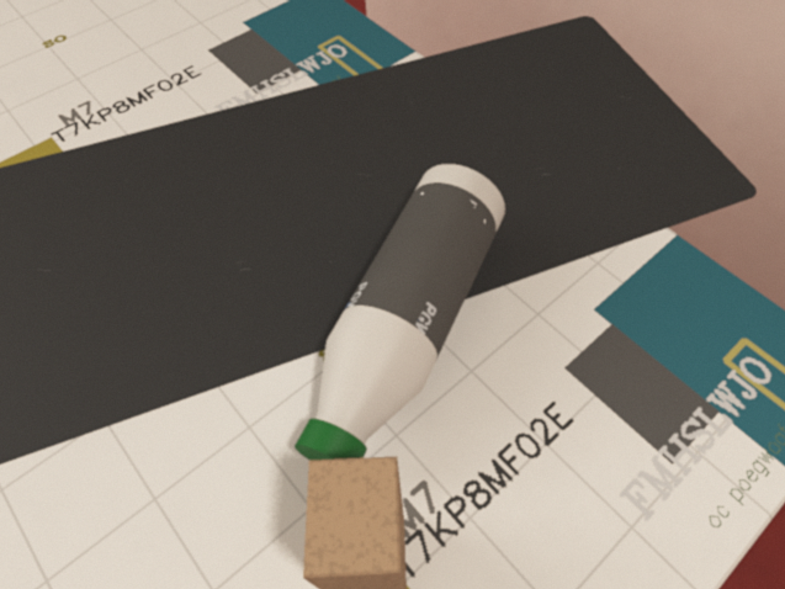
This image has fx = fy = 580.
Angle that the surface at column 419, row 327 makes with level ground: 38°
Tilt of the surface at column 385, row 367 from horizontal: 34°
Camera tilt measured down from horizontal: 58°
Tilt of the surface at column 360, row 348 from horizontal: 23°
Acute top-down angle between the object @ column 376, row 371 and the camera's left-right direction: 65°
